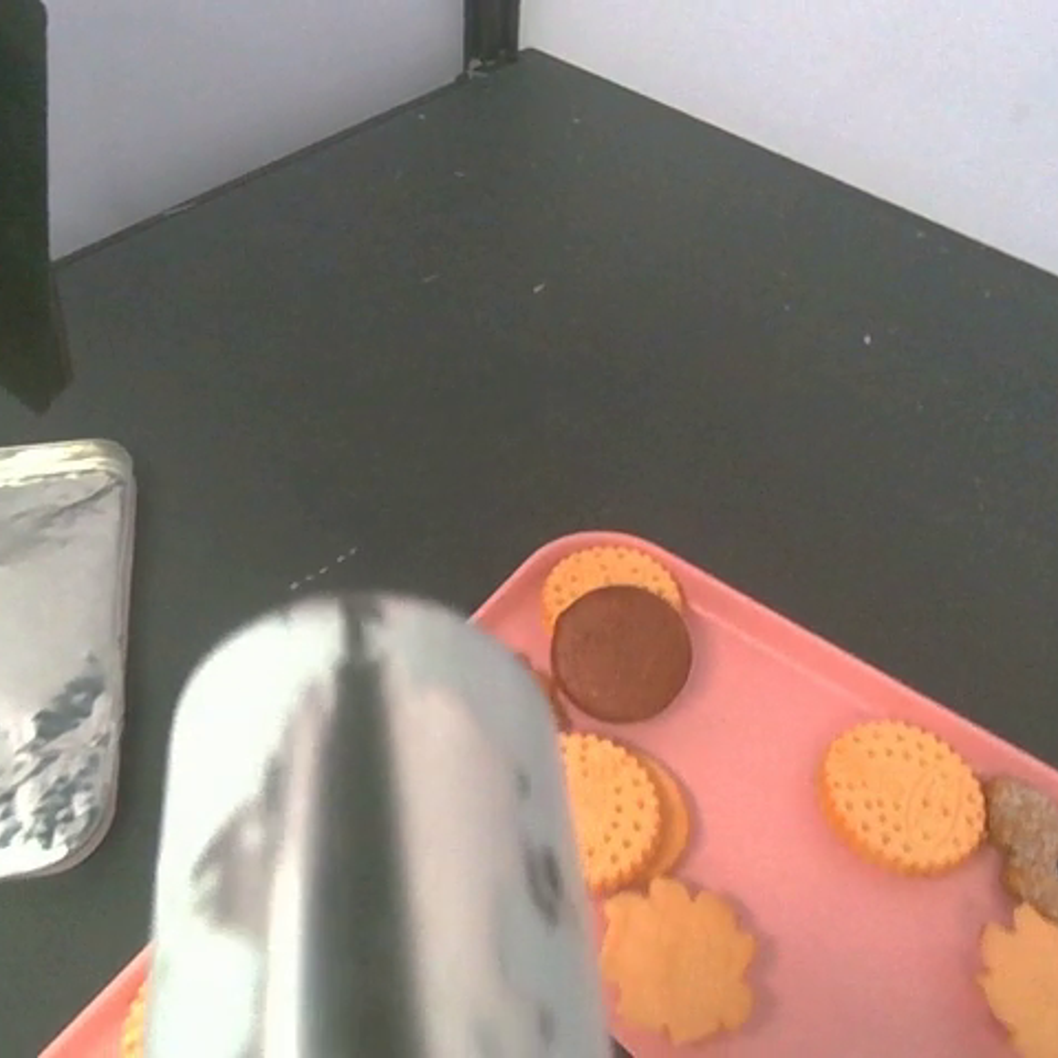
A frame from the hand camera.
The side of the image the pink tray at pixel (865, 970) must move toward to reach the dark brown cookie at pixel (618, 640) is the left.
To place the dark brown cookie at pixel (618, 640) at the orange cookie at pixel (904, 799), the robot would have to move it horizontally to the right in the image.
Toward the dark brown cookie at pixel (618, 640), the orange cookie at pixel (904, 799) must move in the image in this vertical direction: up.
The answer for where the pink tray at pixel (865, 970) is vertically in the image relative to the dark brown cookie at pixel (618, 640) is down.
